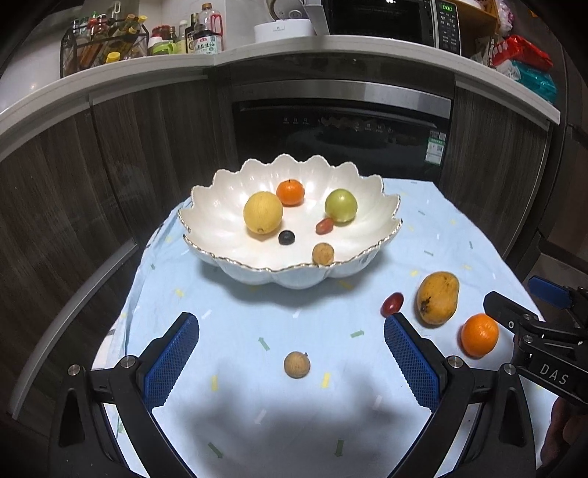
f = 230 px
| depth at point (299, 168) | 0.384 metres. |
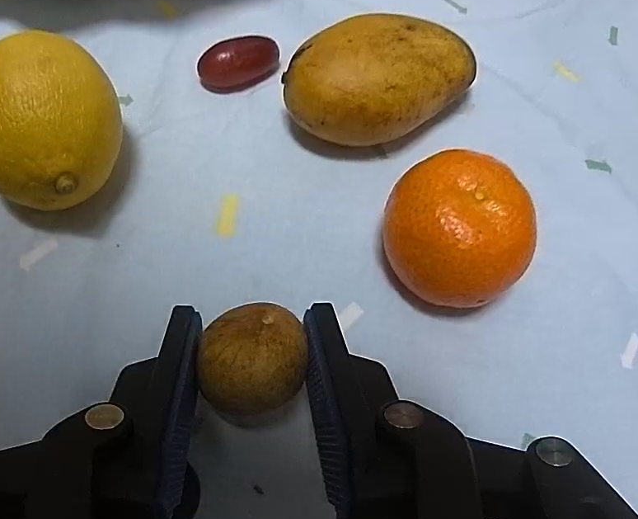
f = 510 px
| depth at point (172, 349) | 0.096 metres. |
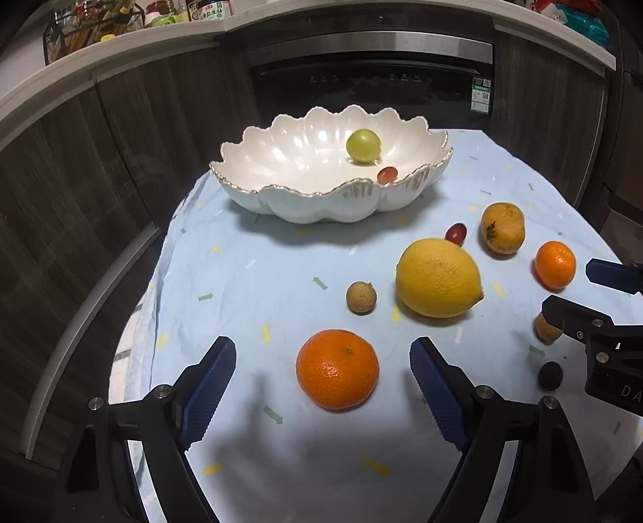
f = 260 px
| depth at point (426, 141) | 0.291 metres. |
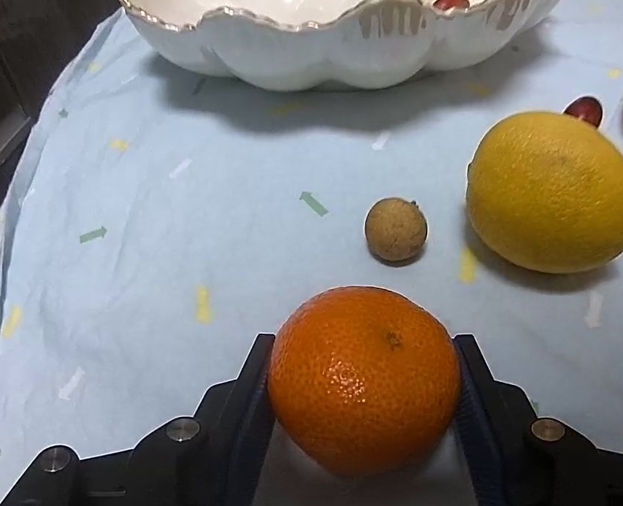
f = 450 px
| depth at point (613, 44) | 0.227 metres. |
